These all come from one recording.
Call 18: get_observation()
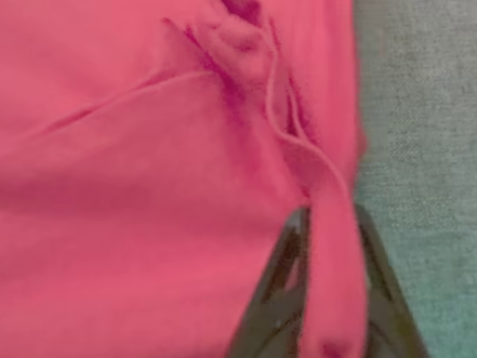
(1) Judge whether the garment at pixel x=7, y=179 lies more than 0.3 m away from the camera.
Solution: No
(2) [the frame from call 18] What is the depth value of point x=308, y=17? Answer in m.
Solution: 0.155 m
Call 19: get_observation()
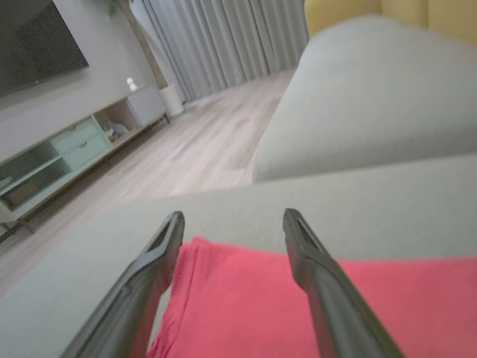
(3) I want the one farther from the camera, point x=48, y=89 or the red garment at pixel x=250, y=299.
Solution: Point x=48, y=89
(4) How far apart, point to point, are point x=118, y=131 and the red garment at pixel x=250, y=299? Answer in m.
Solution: 2.798 m
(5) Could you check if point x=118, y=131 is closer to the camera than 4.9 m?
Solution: Yes
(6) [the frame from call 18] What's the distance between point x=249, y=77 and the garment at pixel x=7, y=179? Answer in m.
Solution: 0.065 m
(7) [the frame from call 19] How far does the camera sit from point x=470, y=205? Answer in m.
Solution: 0.202 m
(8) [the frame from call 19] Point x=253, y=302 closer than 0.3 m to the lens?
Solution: Yes
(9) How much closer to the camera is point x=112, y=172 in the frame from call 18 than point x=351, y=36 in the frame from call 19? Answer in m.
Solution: 1.216 m
